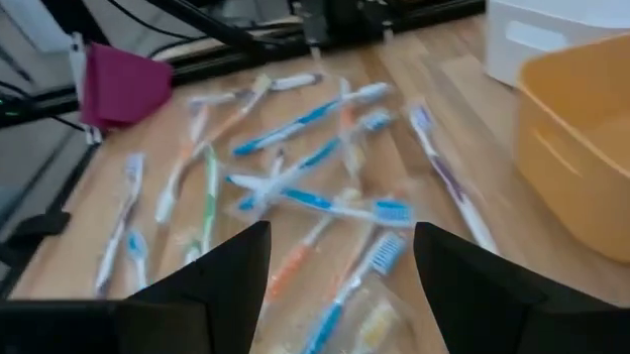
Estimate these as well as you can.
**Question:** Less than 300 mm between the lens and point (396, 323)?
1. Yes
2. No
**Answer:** 1

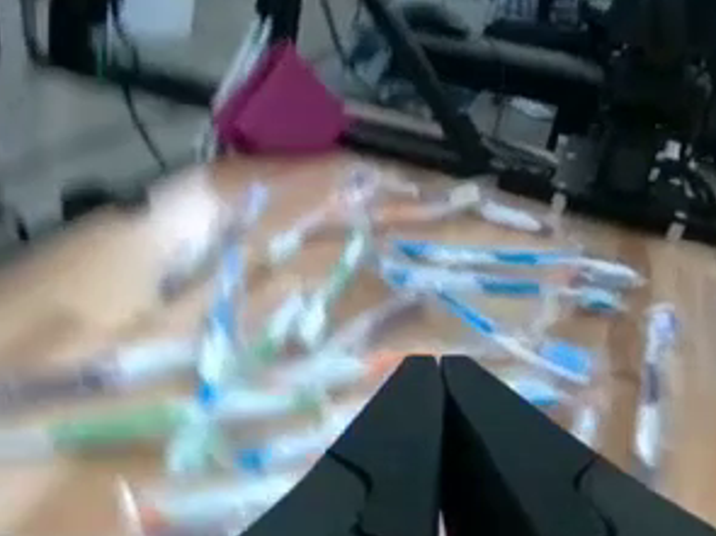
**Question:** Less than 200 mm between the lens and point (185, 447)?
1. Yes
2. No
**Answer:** 2

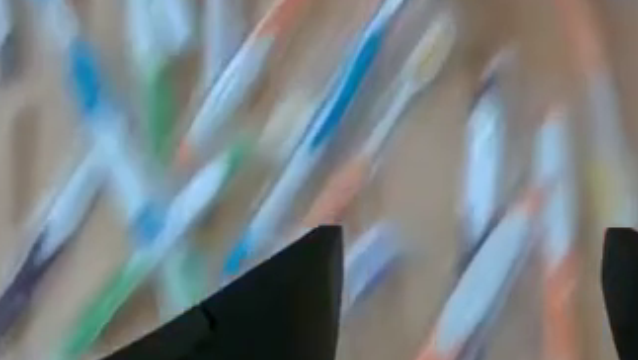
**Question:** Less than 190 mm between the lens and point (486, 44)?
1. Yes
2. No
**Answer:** 2

